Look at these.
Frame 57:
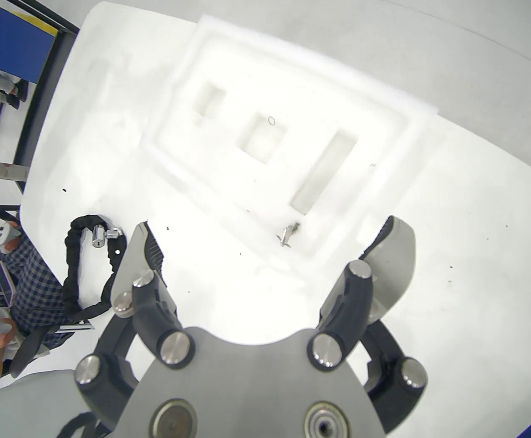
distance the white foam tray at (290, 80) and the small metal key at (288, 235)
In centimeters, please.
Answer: 18 cm
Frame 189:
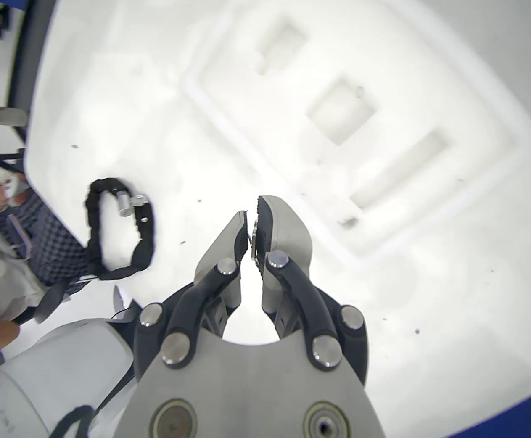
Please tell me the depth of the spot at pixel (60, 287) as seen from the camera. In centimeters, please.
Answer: 55 cm
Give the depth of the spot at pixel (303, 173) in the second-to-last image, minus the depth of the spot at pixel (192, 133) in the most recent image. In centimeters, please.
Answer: -6 cm
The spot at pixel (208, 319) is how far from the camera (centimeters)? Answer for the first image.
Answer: 31 cm
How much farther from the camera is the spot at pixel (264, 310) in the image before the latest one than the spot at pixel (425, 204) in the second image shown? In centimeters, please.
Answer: 9 cm
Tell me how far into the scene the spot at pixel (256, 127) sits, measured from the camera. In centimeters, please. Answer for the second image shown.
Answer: 22 cm
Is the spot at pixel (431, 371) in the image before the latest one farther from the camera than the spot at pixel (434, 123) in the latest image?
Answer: yep
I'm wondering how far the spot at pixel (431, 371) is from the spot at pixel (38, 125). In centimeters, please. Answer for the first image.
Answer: 143 cm
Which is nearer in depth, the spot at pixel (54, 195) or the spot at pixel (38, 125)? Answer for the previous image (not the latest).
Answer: the spot at pixel (54, 195)
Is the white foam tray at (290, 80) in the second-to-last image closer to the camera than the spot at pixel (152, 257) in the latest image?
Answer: yep
